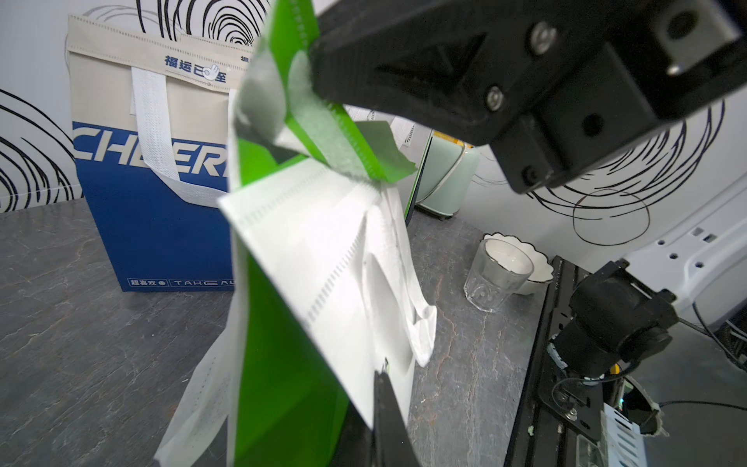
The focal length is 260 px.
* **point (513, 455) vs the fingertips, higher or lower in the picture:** lower
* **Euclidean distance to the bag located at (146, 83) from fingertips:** 12.2 inches
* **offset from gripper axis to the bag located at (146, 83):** left: 8.1 inches, then up: 3.8 inches
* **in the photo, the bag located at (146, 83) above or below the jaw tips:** above
